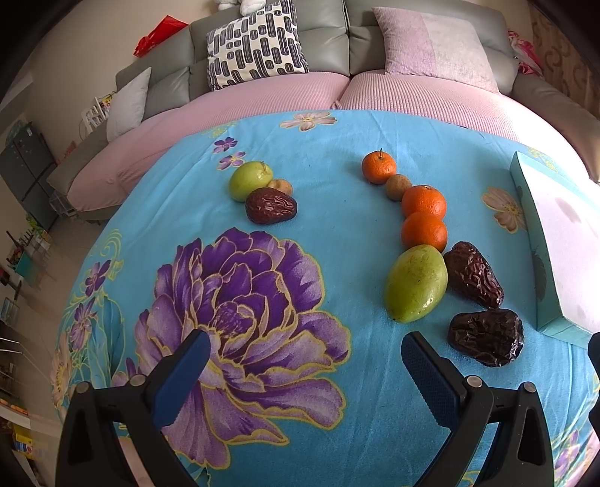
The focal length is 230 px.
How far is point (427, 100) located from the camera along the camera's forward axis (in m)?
0.34

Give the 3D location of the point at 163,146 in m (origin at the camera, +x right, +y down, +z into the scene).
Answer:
(-0.401, -0.337, 0.504)

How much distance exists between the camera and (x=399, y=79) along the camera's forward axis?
0.44m

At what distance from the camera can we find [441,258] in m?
0.13

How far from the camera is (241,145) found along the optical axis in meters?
0.30

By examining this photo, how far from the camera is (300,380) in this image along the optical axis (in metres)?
0.13

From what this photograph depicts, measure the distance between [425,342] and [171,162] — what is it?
417 millimetres

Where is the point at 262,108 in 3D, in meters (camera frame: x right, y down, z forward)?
(-0.094, -0.355, 0.429)

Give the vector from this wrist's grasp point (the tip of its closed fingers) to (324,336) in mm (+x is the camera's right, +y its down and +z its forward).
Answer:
(13, 11, 8)

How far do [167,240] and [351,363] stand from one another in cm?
20.9

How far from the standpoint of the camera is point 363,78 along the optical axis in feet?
1.72

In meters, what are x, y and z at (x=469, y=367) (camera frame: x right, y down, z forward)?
(0.105, 0.066, 0.108)

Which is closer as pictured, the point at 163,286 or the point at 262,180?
the point at 163,286

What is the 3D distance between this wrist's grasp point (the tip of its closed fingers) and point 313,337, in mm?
17

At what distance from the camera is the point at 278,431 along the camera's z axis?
10.9 cm

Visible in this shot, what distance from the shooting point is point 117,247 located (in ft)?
0.72

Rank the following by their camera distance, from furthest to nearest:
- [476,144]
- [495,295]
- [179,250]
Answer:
1. [476,144]
2. [179,250]
3. [495,295]

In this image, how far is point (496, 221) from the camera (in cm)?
16.3

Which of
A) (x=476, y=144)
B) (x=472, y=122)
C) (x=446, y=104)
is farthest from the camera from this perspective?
(x=446, y=104)

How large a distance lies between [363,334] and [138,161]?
0.80 metres

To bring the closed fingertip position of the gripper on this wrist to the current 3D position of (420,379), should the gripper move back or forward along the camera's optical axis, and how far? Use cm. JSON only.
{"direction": "back", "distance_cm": 4.8}

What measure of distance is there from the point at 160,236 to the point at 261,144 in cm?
18.4

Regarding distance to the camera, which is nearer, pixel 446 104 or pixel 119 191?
pixel 446 104

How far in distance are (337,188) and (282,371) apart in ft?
0.56

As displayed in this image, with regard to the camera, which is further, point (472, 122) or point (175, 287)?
point (472, 122)

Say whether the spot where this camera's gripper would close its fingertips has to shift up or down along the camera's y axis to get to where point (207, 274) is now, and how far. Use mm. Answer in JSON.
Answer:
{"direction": "up", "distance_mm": 26}

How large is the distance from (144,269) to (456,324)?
0.27 m
